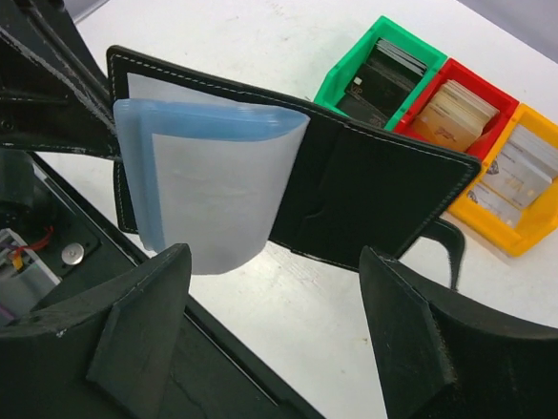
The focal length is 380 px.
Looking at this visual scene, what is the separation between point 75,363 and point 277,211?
12.0 centimetres

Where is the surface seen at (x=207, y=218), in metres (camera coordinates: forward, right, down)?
(0.169, -0.032, 0.004)

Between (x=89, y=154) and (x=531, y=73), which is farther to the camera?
(x=531, y=73)

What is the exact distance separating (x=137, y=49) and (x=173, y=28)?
2.82 inches

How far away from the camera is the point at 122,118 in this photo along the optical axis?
0.14m

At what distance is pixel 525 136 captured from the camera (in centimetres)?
53.6

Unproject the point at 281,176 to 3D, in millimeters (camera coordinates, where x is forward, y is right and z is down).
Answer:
(159, 1, -14)

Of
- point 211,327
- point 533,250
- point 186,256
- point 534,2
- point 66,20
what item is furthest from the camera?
point 534,2

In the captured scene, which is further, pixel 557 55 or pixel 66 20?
pixel 557 55

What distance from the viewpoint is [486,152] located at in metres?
0.50

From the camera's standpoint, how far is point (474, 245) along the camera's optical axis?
54.1 cm

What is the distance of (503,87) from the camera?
62.9 centimetres

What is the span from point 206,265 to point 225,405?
1.153 feet

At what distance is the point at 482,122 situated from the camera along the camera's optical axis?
0.55m

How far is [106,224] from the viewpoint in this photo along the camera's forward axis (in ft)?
1.75

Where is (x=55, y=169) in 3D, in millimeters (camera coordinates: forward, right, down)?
(555, -332, -60)

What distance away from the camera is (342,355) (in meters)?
0.49

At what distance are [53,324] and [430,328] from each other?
0.07 metres

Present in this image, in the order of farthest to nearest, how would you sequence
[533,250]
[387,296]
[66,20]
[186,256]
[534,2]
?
[534,2] → [533,250] → [66,20] → [186,256] → [387,296]

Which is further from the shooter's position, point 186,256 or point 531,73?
point 531,73

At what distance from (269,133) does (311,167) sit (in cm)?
3.0

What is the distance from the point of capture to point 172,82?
0.472 ft

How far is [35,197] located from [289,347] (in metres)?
0.38
